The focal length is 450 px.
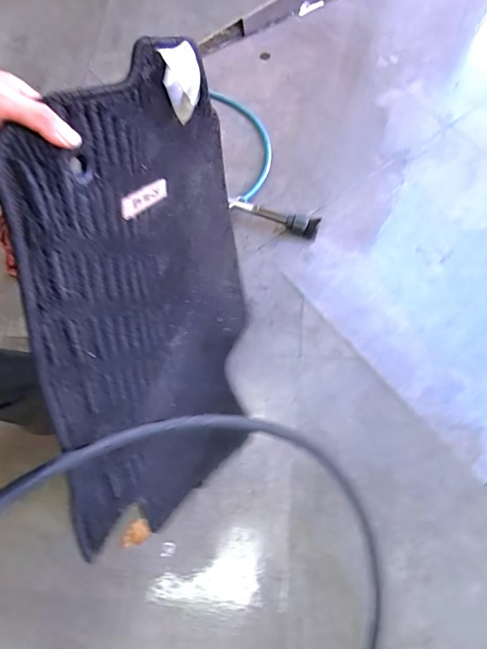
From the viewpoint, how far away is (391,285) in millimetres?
898

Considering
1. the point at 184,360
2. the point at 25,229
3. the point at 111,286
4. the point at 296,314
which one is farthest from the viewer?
the point at 296,314

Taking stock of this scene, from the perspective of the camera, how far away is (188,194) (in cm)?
61.8

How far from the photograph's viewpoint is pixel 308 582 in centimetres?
70.8

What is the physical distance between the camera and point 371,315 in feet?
2.85

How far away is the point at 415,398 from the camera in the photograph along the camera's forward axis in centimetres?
80.0

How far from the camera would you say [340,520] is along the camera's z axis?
0.73 metres

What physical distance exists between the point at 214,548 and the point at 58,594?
0.27 metres

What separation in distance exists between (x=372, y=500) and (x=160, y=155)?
24.54 inches

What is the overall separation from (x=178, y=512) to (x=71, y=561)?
0.626ft

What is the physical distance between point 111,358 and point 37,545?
473mm

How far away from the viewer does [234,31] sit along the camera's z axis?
121.0 centimetres

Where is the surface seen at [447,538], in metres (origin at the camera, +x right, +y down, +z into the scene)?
(0.331, 0.346, 0.716)

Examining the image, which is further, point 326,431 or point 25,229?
point 326,431

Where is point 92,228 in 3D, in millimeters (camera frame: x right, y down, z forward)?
(-143, -91, 425)

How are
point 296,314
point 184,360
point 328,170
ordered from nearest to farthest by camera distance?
point 184,360
point 296,314
point 328,170

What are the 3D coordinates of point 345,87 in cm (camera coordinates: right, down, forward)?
(26.9, -62.0, 115.7)

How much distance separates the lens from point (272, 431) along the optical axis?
58.0cm

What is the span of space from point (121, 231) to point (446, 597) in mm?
710

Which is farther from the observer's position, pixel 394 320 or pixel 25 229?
pixel 394 320

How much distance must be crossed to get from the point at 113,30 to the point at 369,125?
85.7 centimetres

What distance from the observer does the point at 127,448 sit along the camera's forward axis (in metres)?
0.56
